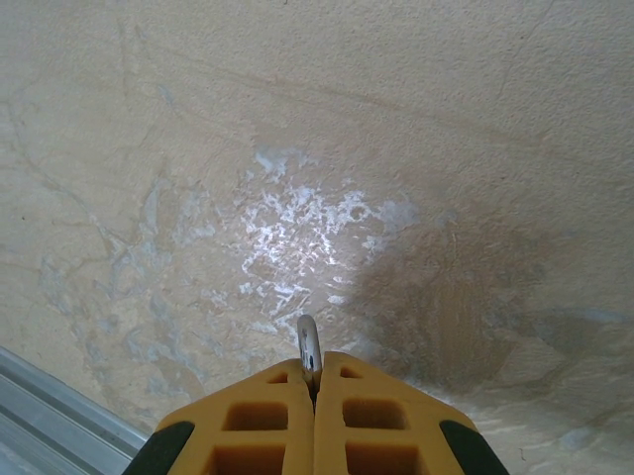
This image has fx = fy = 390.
Please compute the straight-line distance between the padlock at (309, 348) and the spot at pixel (562, 194). Answer in centimetres.
6.5 centimeters

Looking at this photo, what's the depth of the padlock at (309, 348), in centimetres?
8.6 centimeters

Please estimate how far the spot at pixel (462, 27) lies from the spot at pixel (40, 104). Answer in centimetres.
15.2 centimeters

Camera-wise, the spot at pixel (267, 298) or the spot at pixel (40, 104), which is closer?
the spot at pixel (267, 298)

Give me the depth of the spot at pixel (479, 353). Answer in centimetres.
10.0 centimeters

